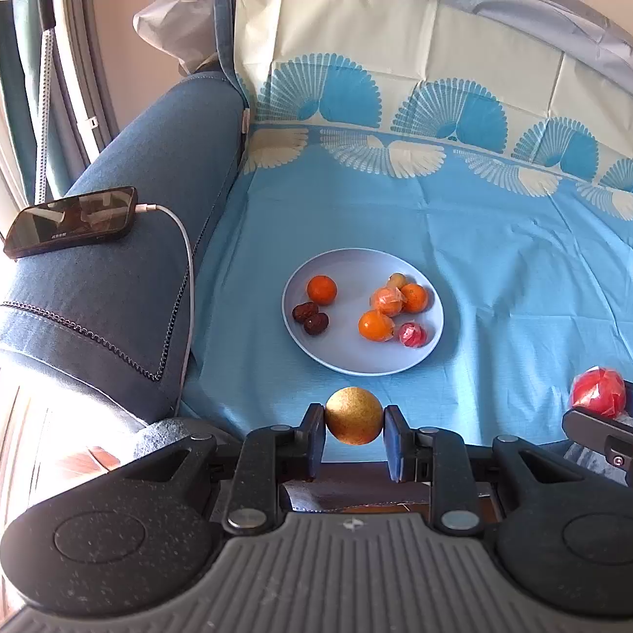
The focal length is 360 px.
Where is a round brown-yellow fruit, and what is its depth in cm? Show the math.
Position in the image: (354, 412)
Edges: (352, 444), (354, 386)
Size in the image = sqrt((354 - 352)^2 + (444 - 386)^2) = 58 px
Physical size: about 2.4 cm
Depth = focal length * physical size / size in the image = 360 * 2.4 / 58 = 14.9 cm
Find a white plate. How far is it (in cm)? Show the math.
Position in the image: (360, 271)
Edges: (282, 312), (442, 312)
Size in the image = 442 - 282 = 160 px
Physical size: about 19.6 cm
Depth = focal length * physical size / size in the image = 360 * 19.6 / 160 = 44.1 cm
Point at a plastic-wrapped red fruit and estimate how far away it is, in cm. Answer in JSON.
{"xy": [598, 390], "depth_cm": 14.2}
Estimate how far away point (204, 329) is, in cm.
39.4
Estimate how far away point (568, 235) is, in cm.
61.0
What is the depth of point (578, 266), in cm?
56.4
